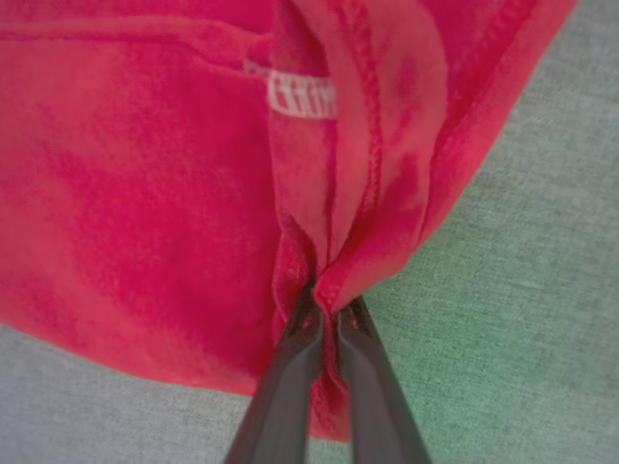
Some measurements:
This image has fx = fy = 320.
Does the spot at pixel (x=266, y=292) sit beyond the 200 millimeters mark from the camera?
no
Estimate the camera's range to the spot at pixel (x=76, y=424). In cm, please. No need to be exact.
about 13 centimeters
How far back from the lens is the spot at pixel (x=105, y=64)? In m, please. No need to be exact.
about 0.08 meters
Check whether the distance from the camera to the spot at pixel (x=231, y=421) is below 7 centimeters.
no
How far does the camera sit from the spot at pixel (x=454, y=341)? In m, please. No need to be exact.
about 0.09 meters
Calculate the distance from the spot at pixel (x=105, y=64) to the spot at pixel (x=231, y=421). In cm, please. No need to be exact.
about 12 centimeters
